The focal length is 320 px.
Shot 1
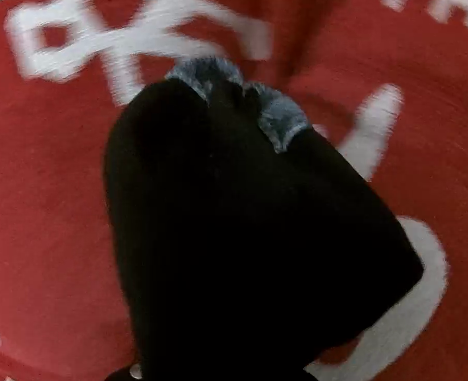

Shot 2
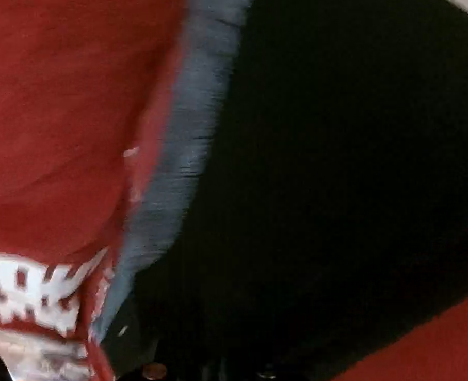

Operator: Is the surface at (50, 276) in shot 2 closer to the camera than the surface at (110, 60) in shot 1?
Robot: nope
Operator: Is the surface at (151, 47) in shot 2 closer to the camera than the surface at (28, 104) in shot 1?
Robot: nope
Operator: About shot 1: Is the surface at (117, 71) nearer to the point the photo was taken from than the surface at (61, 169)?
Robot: yep
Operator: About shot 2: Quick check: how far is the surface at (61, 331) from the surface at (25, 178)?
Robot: 50.2cm
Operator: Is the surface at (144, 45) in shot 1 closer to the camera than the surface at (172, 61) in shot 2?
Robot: yep
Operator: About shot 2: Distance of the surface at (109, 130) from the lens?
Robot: 29.3cm
